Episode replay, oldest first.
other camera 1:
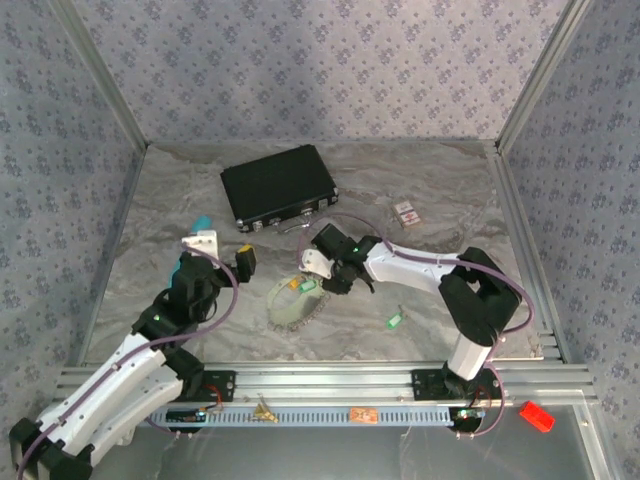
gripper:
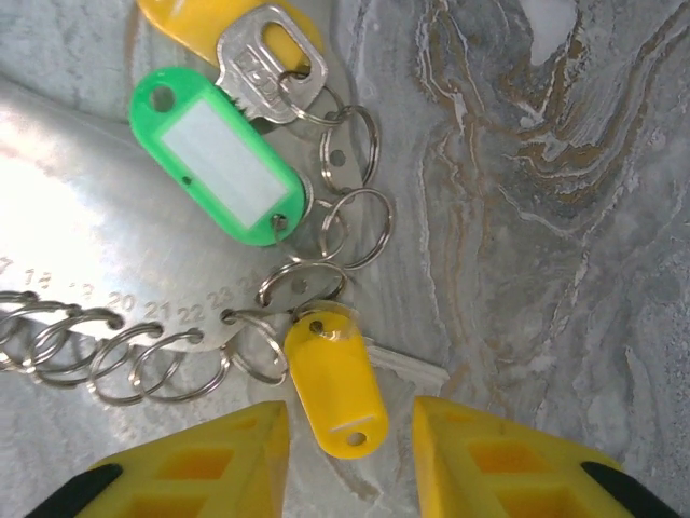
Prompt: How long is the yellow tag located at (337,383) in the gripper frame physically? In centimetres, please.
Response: About 4.0 cm

